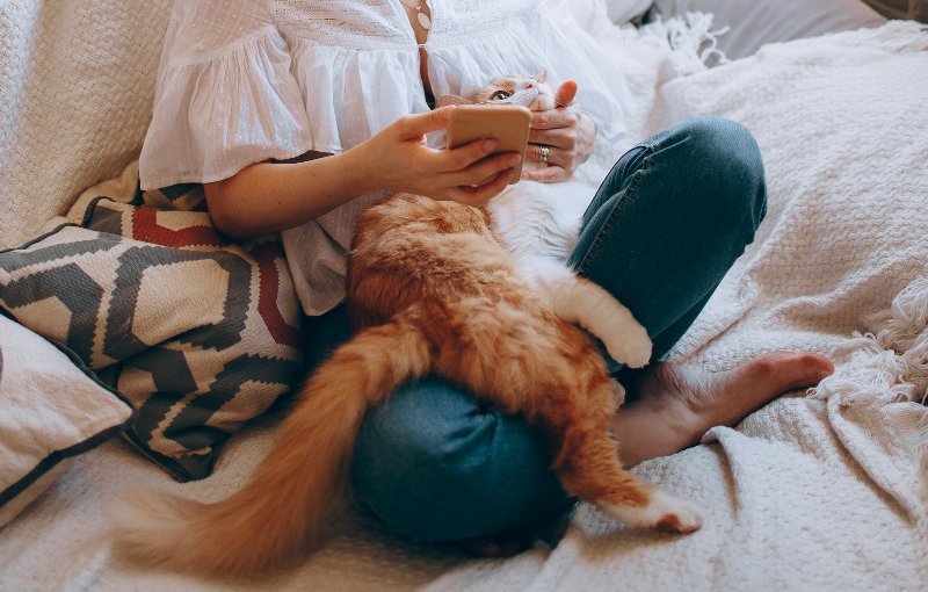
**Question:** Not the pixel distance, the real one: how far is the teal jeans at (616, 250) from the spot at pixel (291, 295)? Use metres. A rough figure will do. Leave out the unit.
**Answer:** 0.35

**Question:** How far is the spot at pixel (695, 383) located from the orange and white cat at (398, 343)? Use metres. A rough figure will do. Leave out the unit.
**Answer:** 0.36

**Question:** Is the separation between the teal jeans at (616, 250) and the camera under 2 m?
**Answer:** Yes

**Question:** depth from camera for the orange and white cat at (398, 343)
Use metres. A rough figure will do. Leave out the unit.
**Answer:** 0.87

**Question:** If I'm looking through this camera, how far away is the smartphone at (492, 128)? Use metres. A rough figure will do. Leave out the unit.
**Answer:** 0.86

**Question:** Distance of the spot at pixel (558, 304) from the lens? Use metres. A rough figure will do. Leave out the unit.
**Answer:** 0.93

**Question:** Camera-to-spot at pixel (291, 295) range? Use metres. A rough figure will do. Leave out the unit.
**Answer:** 1.06

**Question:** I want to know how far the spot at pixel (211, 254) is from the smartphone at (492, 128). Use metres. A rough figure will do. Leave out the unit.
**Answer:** 0.35

